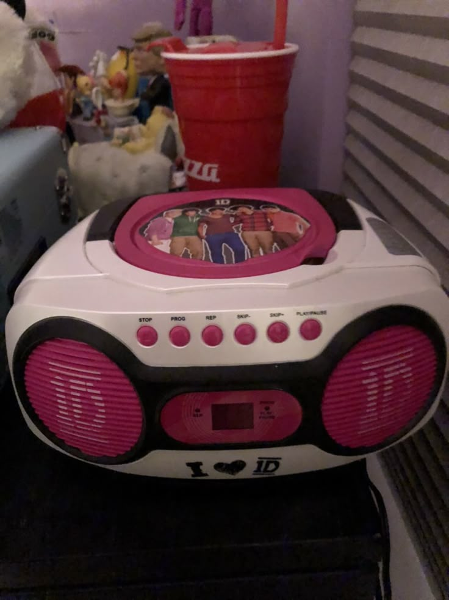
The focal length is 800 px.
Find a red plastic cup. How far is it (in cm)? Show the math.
Location: (230, 110)
Edges: (225, 43), (237, 186)
Span in the image = √((237 − 225)² + (186 − 43)²) = 144 px
Physical span ≈ 11.8 cm
Depth = focal length × physical span / span in the image = 800 × 11.8 / 144 = 65.6 cm
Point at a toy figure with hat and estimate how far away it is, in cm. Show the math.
Location: (150, 70)
Edges: (146, 121), (149, 22)
Span in the image = √((149 − 146)² + (121 − 22)²) = 99 px
Physical span ≈ 10.5 cm
Depth = focal length × physical span / span in the image = 800 × 10.5 / 99 = 84.8 cm
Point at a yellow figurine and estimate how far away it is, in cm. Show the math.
Location: (144, 132)
Edges: (113, 145), (173, 114)
Span in the image = √((173 − 113)² + (145 − 114)²) = 68 px
Physical span ≈ 6.7 cm
Depth = focal length × physical span / span in the image = 800 × 6.7 / 68 = 78.8 cm
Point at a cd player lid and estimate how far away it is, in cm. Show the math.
Location: (224, 232)
Edges: (87, 239), (360, 227)
Span in the image = √((360 − 87)² + (239 − 227)²) = 273 px
Physical span ≈ 17.7 cm
Depth = focal length × physical span / span in the image = 800 × 17.7 / 273 = 51.9 cm
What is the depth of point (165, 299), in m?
0.456
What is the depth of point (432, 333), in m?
0.464
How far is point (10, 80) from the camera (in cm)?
62.2
